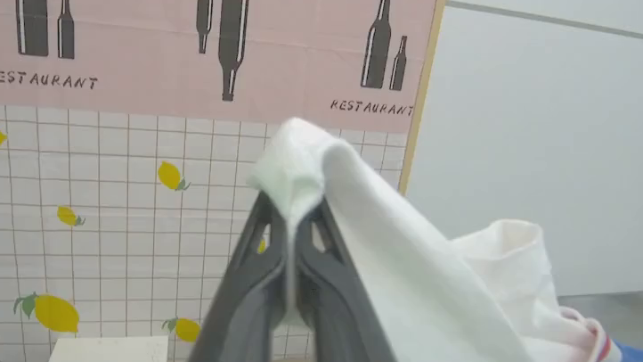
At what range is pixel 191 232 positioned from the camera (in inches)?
33.00

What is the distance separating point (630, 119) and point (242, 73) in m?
1.160

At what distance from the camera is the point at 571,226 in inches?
54.42

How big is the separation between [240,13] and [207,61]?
101 mm

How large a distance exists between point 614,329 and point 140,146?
61.70 inches

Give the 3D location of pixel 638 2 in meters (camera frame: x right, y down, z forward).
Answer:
(0.834, -0.472, 1.188)

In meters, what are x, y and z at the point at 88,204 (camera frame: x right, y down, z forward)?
(-0.430, 0.043, 0.757)

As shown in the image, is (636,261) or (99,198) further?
(636,261)

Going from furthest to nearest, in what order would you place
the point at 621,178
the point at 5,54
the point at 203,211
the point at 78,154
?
the point at 621,178
the point at 203,211
the point at 78,154
the point at 5,54

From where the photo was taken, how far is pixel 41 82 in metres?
0.662

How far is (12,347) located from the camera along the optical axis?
31.81 inches

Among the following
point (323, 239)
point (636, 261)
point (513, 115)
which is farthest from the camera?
point (636, 261)

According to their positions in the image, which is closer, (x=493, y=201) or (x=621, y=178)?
(x=493, y=201)

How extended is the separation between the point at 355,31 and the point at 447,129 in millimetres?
444

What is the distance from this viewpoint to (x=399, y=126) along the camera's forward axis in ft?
2.953

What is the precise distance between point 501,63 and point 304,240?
3.835ft

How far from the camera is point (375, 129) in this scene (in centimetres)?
88.6

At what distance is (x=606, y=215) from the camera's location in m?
1.410

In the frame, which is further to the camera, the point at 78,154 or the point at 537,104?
the point at 537,104

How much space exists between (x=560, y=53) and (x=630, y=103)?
307 mm

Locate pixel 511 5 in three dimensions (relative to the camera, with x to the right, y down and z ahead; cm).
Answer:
(45.7, -42.6, 107.7)

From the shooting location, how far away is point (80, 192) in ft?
2.444

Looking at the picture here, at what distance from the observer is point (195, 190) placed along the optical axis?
812 mm
